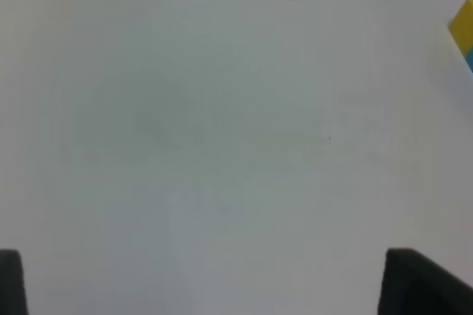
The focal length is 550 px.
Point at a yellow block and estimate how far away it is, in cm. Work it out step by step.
Position in the image: (463, 26)
Edges: (462, 6), (462, 53)
Size in the image = 53 − 6 = 47 px
Physical size ≈ 4.3 cm
Depth = focal length × physical size ÷ size in the image = 550 × 4.3 ÷ 47 = 50.3 cm
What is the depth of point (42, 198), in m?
0.377
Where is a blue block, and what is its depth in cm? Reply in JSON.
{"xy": [471, 58], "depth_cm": 49.1}
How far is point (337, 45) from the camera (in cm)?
49.0
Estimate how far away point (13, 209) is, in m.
0.371
